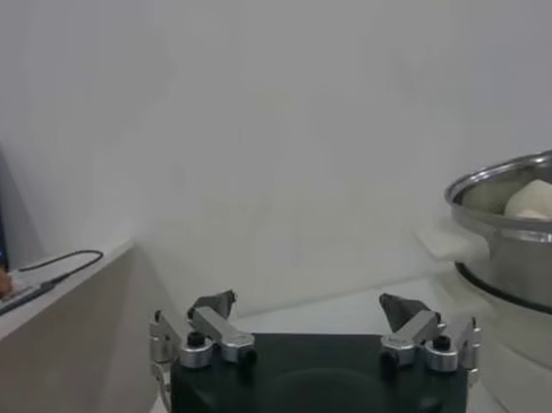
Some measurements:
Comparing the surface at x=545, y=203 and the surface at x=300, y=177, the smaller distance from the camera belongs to the surface at x=545, y=203.
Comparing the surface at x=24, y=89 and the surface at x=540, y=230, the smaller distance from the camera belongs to the surface at x=540, y=230.
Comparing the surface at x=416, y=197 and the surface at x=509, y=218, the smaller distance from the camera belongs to the surface at x=509, y=218.
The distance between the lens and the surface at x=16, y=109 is 0.70 m.
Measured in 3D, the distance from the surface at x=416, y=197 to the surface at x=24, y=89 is 0.73 m.
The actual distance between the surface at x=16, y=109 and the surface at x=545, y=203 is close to 0.85 m.
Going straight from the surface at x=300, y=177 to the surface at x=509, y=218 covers 0.42 m.
